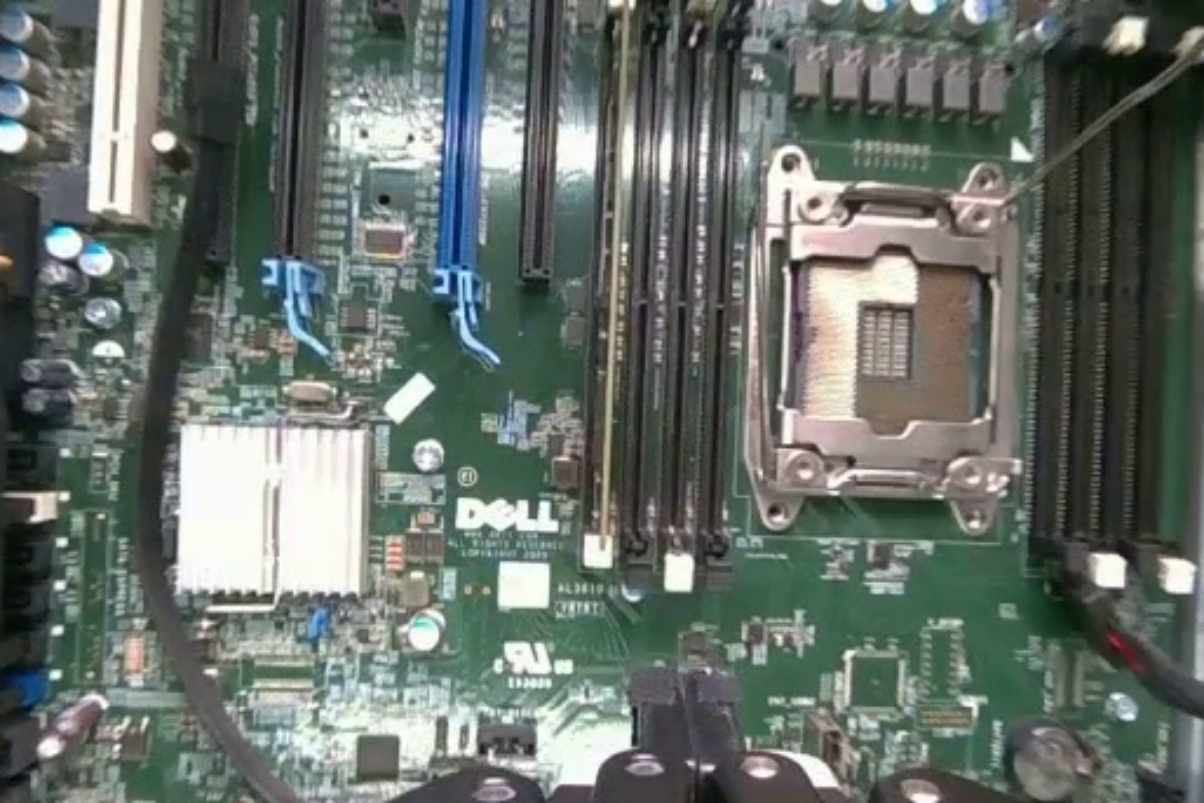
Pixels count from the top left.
### Would turning the camera right reduce the error in centring the silver heatsink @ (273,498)?
No.

### Would panning the wrist camera slightly left bring the silver heatsink nearer the image centre?
Yes.

